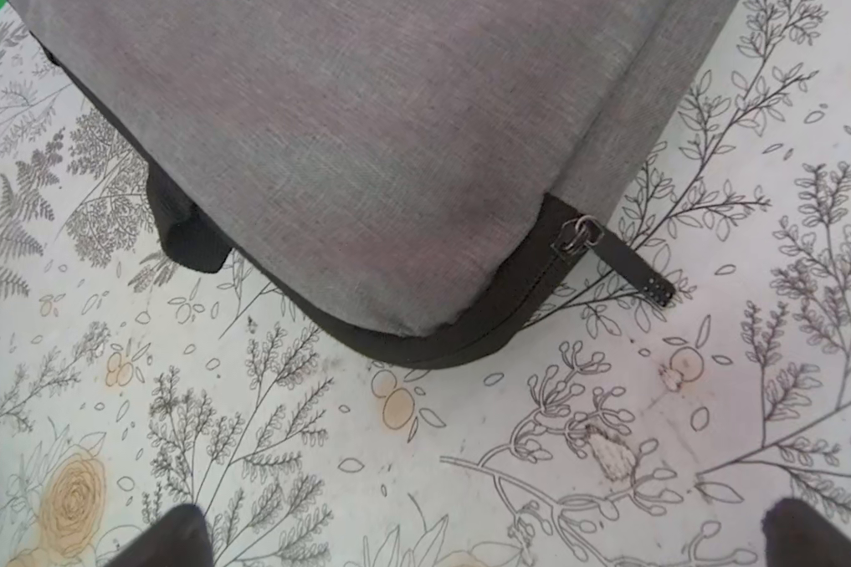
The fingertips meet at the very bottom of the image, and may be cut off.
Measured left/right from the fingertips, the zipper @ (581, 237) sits 26 mm right.
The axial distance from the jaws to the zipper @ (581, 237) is 82 mm.
